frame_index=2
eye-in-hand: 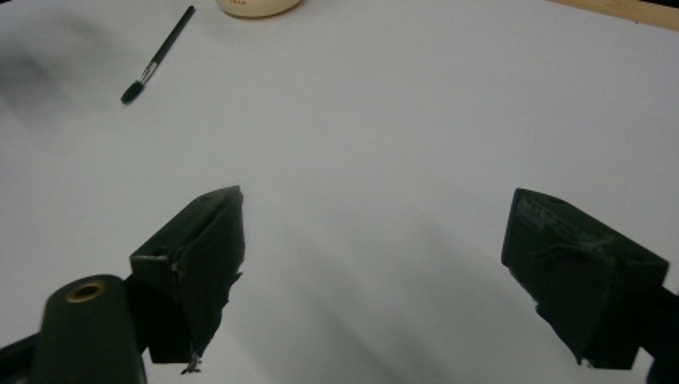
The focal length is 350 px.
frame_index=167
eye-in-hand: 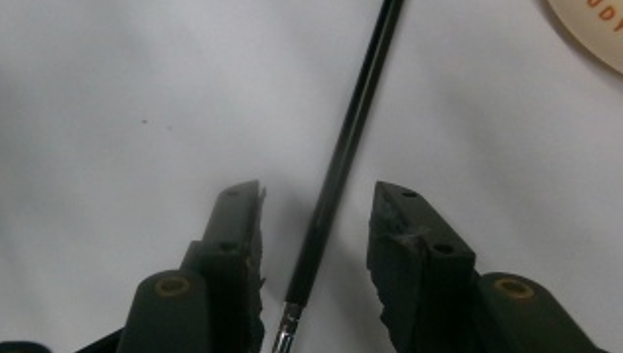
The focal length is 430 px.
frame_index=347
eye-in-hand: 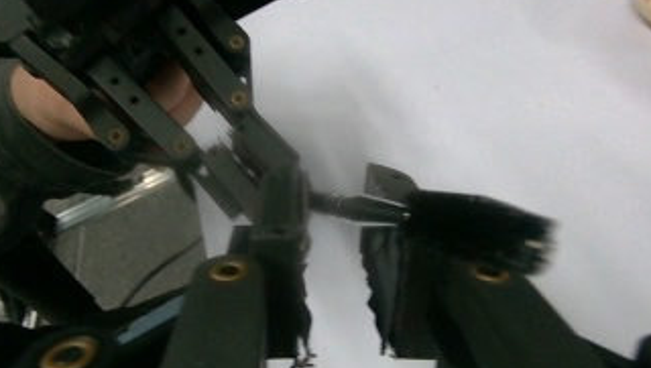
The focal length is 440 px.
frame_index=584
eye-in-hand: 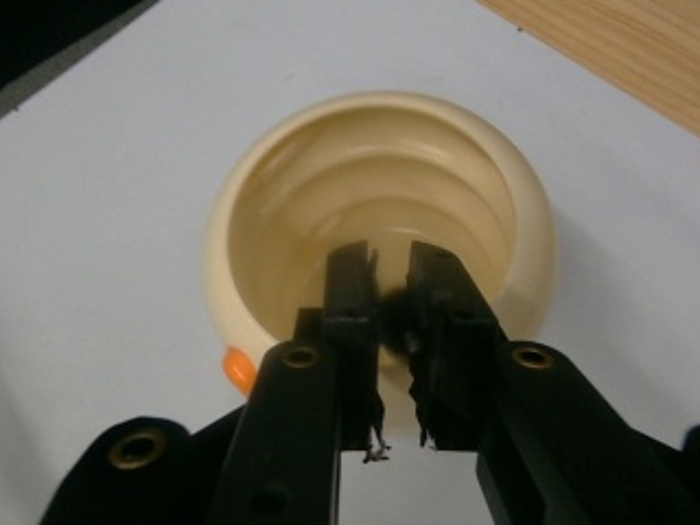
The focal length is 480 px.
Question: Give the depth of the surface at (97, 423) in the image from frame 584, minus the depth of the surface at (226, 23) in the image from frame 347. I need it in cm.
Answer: 5.5 cm.

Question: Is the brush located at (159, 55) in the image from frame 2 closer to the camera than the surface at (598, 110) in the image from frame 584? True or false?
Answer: False.

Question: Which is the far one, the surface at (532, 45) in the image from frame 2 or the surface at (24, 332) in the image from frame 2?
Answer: The surface at (532, 45) in the image from frame 2.

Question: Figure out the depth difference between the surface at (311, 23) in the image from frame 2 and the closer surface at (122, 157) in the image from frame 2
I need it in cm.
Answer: Approximately 9.8 cm.

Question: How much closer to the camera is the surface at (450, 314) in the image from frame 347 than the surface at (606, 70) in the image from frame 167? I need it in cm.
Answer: 5.7 cm.

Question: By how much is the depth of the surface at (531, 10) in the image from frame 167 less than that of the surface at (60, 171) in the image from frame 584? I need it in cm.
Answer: 14.8 cm.

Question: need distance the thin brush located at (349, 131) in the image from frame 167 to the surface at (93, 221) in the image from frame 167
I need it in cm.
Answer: Approximately 7.8 cm.

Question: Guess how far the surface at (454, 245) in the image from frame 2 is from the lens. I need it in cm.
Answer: Approximately 18.7 cm.

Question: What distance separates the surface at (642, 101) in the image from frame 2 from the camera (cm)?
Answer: Approximately 24.3 cm.

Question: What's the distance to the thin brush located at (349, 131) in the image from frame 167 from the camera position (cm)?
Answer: Approximately 12.1 cm.

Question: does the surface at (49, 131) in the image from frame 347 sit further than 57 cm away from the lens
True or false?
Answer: False.

